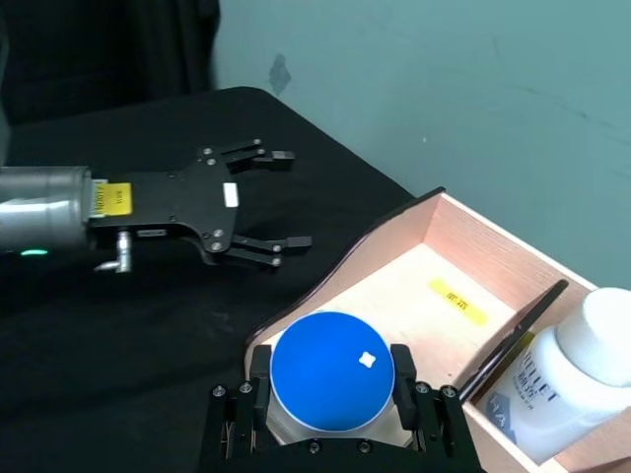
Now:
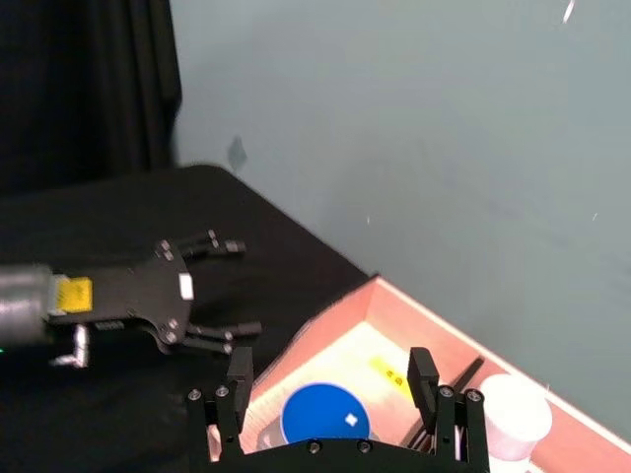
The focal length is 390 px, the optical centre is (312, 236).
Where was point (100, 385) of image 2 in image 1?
[147, 300]
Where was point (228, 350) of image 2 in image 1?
[276, 262]
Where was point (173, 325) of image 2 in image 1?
[217, 234]
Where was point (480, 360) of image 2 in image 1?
[564, 282]
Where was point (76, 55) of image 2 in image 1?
out of view
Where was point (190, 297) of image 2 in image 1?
[236, 205]
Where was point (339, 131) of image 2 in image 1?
[396, 36]
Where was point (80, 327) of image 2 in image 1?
[122, 234]
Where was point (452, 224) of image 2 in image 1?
[526, 139]
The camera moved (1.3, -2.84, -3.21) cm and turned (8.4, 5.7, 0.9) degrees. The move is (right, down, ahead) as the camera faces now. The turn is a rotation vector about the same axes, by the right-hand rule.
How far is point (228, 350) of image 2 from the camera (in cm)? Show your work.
Match in image 1: (276, 262)
Lens distortion: small
With the camera's turn undone = (276, 262) rotated by (-8.4, -5.7, -0.9) degrees = (236, 322)
Shift in y = 322 - 350 = -28 px
Pixels from centre = 322 - 236 = 86 px
Depth = (focal length * move down - pixels from centre * move ahead) / shift = (390 * (-2.84) - 86 * (-3.21)) / (-28) = (-1107.6 - (-276.06)) / (-28) = -831.54 / (-28) = 29.7 cm
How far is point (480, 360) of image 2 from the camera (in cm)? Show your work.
Match in image 1: (564, 282)
Lens distortion: small
With the camera's turn undone = (564, 282) rotated by (-8.4, -5.7, -0.9) degrees = (519, 333)
Shift in x = 519 - 480 = 39 px
Pixels from centre = 519 - 312 = 207 px
Depth = (focal length * move right - pixels from centre * move ahead) / shift = (390 * 1.3 - 207 * (-3.21)) / 39 = (507 - (-664.47)) / 39 = 1171.47 / 39 = 30.0 cm
